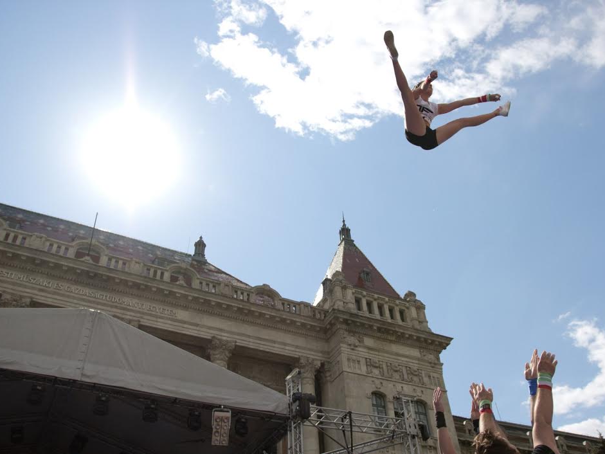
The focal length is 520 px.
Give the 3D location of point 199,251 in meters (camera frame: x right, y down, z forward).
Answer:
(-7.08, 1.72, 35.94)

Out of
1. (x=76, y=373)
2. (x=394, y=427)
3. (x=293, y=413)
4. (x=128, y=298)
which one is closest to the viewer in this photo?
(x=76, y=373)

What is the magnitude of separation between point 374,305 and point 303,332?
4.86m

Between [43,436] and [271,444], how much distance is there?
586 cm

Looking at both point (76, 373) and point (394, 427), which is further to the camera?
point (394, 427)

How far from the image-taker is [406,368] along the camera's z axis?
26.5m

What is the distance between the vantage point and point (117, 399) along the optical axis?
12.2 meters

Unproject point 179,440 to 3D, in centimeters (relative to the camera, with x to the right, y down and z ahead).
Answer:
(-318, 553, 1353)

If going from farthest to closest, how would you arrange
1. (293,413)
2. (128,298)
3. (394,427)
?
1. (128,298)
2. (394,427)
3. (293,413)

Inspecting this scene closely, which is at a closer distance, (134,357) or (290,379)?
(134,357)

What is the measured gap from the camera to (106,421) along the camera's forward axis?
1312cm

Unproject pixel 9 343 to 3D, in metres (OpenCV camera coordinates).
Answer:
(-5.82, 2.31, 10.48)

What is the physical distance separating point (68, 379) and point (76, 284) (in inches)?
506

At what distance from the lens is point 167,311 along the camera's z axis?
2355 centimetres

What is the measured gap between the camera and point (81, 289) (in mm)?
22445

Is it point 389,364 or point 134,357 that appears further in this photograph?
point 389,364

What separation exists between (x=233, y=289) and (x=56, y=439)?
42.3 ft

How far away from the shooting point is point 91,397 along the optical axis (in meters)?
12.5

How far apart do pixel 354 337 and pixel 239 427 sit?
14091 mm

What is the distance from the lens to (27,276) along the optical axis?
71.3ft

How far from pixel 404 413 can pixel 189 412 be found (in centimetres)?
742

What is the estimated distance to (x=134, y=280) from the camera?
23.1 m

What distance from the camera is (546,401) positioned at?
4.80 m
